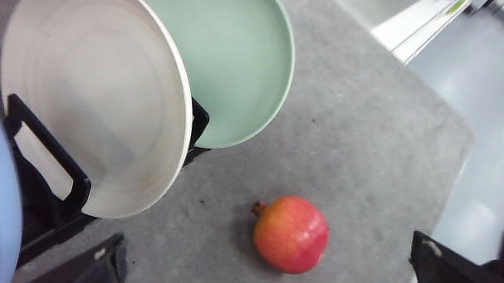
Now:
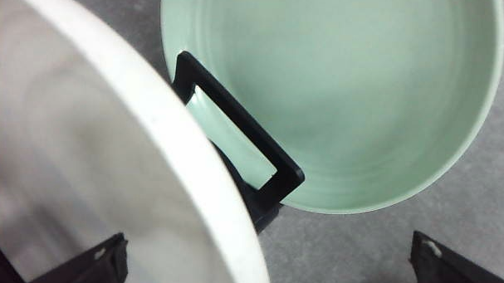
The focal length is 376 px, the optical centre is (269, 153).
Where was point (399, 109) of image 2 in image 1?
[258, 86]
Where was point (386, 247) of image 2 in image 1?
[260, 187]
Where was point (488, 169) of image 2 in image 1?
[325, 156]
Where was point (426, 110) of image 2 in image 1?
[270, 85]
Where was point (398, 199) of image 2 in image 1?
[258, 131]
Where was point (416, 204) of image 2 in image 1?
[280, 168]
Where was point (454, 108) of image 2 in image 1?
[280, 80]
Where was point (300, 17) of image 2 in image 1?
[209, 43]
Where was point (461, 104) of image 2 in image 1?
[283, 78]
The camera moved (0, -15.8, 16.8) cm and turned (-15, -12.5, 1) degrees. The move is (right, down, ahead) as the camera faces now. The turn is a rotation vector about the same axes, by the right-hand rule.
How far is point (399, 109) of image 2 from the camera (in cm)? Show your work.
Match in image 1: (258, 86)
Lens distortion: small
Corrected for the turn = (258, 86) rotated by (15, 12.5, -1) degrees = (342, -26)
Disparity in y = -26 - 109 = -135 px
Pixels from centre = -26 - 153 = -179 px
Depth = (focal length * move down - pixels from centre * move ahead) / disparity = (376 * (-15.8) - (-179) * 16.8) / (-135) = (-5940.8 - (-3007.2)) / (-135) = -2933.6 / (-135) = 21.7 cm
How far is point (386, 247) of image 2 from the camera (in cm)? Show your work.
Match in image 1: (260, 187)
Lens distortion: small
Corrected for the turn = (260, 187) rotated by (15, 12.5, -1) degrees = (344, 87)
Disparity in y = 87 - 247 = -160 px
Pixels from centre = 87 - 153 = -66 px
Depth = (focal length * move down - pixels from centre * move ahead) / disparity = (376 * (-15.8) - (-66) * 16.8) / (-160) = (-5940.8 - (-1108.8)) / (-160) = -4832 / (-160) = 30.2 cm
